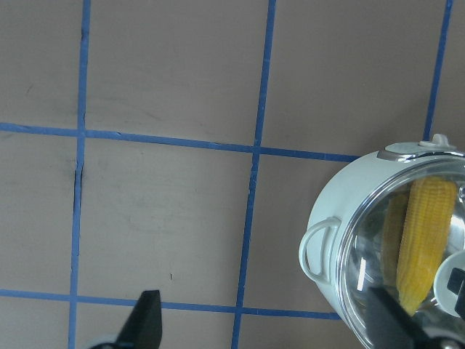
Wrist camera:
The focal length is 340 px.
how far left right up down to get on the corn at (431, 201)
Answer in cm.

right by 22.0 and up by 0.2

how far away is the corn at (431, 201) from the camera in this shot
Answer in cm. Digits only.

39.5

